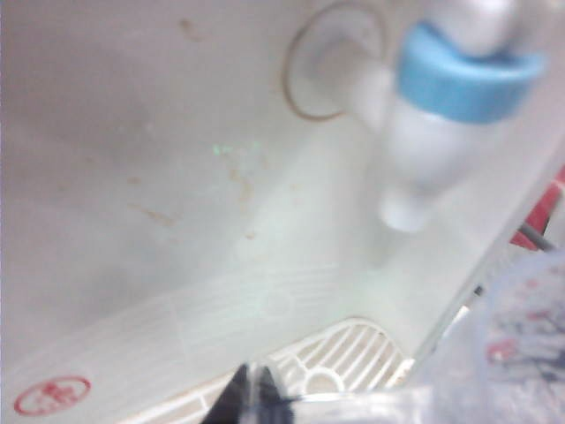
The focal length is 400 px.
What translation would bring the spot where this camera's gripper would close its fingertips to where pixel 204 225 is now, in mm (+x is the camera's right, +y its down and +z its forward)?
(-18, -34, 33)

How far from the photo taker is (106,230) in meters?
0.111

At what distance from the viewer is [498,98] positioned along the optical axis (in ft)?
0.218

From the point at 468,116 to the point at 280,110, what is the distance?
0.056 m

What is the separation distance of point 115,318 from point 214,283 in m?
0.035

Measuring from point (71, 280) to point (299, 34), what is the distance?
3.67 inches

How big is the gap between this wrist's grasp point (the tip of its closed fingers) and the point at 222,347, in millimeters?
100

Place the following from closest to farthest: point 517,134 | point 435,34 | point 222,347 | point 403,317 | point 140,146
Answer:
point 435,34 → point 140,146 → point 517,134 → point 222,347 → point 403,317

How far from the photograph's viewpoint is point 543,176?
136mm

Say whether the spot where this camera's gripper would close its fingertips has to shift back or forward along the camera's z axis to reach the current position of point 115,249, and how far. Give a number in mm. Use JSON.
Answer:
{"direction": "forward", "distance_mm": 22}

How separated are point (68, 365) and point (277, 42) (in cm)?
13.0

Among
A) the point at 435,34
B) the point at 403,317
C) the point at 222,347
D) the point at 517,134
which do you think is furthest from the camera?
the point at 403,317

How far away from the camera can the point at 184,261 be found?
0.443ft

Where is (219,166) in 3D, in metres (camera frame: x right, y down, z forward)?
(-0.020, -0.013, 0.115)

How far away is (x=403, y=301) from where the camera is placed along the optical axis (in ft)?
0.676

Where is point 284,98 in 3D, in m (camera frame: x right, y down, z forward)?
(-0.001, -0.031, 0.110)

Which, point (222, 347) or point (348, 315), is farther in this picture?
point (348, 315)

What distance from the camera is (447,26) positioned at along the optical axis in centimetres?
6.8

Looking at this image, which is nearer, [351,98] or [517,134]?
[351,98]

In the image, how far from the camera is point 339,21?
4.01 inches

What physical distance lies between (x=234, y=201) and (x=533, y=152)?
9.9cm

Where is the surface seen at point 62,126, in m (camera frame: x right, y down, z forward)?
(-0.049, -0.019, 0.087)

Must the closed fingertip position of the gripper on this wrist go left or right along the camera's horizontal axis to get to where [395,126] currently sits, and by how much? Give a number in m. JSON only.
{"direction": "right", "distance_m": 0.030}

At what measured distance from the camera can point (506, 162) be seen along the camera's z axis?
13.9 centimetres

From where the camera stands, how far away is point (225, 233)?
5.33 inches

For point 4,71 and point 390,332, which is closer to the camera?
point 4,71

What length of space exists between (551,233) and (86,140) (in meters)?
0.396
